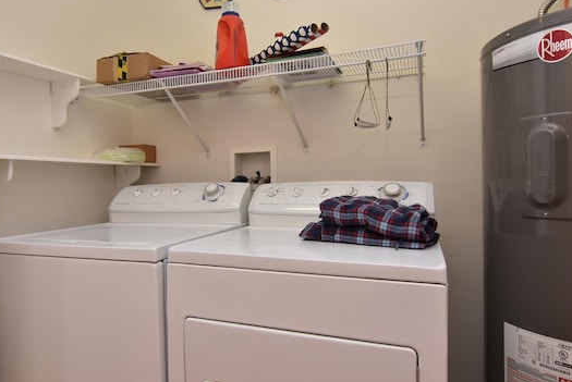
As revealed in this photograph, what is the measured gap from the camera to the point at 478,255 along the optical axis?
1.59 metres

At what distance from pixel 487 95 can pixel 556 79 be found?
21 cm

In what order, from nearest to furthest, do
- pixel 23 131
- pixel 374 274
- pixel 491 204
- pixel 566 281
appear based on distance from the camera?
pixel 374 274 → pixel 566 281 → pixel 491 204 → pixel 23 131

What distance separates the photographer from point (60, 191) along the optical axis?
5.55 feet

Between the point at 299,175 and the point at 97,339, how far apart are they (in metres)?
1.10

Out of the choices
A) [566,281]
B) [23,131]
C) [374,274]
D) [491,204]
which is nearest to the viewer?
[374,274]

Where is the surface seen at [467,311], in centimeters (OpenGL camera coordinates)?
(76, -50, -160)

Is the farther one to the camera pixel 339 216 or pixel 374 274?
pixel 339 216

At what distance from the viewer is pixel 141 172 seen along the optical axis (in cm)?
209

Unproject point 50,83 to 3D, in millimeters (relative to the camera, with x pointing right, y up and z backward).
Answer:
(-1065, 488, -1633)

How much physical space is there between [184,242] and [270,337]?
0.42m

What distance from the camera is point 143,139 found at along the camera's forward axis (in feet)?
6.94

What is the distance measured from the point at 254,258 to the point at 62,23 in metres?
1.53

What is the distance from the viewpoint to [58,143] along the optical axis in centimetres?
166

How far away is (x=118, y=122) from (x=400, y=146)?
4.90 feet

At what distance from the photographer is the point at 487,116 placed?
1.20m

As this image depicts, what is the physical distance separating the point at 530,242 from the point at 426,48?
953mm

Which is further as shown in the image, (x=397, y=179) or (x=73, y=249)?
(x=397, y=179)

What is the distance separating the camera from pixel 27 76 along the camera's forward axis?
1527mm

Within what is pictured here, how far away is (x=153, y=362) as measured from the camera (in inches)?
40.0

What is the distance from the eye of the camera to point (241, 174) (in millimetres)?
1967

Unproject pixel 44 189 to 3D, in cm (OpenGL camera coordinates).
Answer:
(-107, 0, -160)

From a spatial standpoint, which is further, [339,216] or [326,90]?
[326,90]
